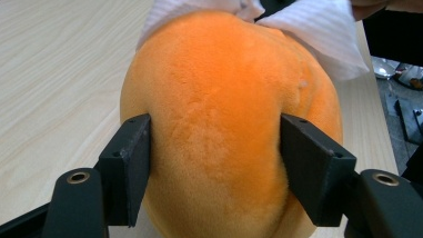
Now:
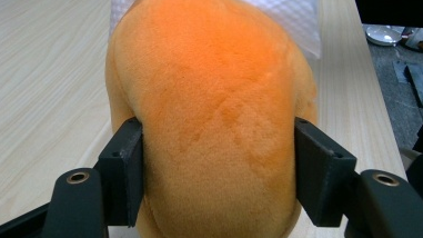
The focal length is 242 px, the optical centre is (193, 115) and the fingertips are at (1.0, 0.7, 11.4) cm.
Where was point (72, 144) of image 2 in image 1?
[77, 125]
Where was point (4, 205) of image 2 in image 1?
[1, 177]
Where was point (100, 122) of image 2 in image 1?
[108, 108]
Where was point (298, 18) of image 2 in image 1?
[329, 32]
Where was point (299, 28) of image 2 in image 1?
[331, 41]
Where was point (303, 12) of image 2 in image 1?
[334, 27]
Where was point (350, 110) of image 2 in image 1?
[354, 128]
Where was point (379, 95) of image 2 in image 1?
[382, 118]
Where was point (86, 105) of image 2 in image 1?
[94, 89]
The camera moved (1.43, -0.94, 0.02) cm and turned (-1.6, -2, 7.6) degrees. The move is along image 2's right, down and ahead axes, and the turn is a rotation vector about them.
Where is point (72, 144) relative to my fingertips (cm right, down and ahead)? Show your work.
Match in image 1: (77, 125)
Lens distortion: small
With the camera's turn undone = (77, 125) rotated by (1.6, 2, -7.6) degrees = (89, 133)
Disparity in x = 89 - 72 = 17 px
Pixels from centre = 89 - 193 = -104 px
Depth = (focal length · move right - pixels from centre · move ahead) / disparity = (242 · 1.43 - (-104) · 0.02) / 17 = (346.06 - (-2.08)) / 17 = 348.14 / 17 = 20.5 cm
Right of the camera = (x - centre x) · depth / focal length = (72 - 193) · 20.5 / 242 = -10.2 cm
Down from the camera = (y - centre y) · depth / focal length = (144 - 115) · 20.5 / 242 = 2.5 cm
From the fingertips = (right, down, depth) - fingertips = (-10.2, 2.5, 20.5) - (1.0, 0.7, 11.4) = (-11.2, 1.8, 9.1) cm
Between the fingers? no
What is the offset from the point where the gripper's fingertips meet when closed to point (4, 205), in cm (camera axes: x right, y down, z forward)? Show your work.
Match in image 1: (1, 177)
Lens distortion: small
With the camera's turn undone = (1, 177) rotated by (1.6, 2, -7.6) degrees = (25, 192)
Disparity in x = 25 - 4 = 21 px
Pixels from centre = 25 - 193 = -168 px
Depth = (focal length · move right - pixels from centre · move ahead) / disparity = (242 · 1.43 - (-168) · 0.02) / 21 = (346.06 - (-3.36)) / 21 = 349.42 / 21 = 16.6 cm
Right of the camera = (x - centre x) · depth / focal length = (4 - 193) · 16.6 / 242 = -13.0 cm
Down from the camera = (y - centre y) · depth / focal length = (205 - 115) · 16.6 / 242 = 6.2 cm
From the fingertips = (right, down, depth) - fingertips = (-13.0, 6.2, 16.6) - (1.0, 0.7, 11.4) = (-14.0, 5.5, 5.2) cm
Between the fingers? no
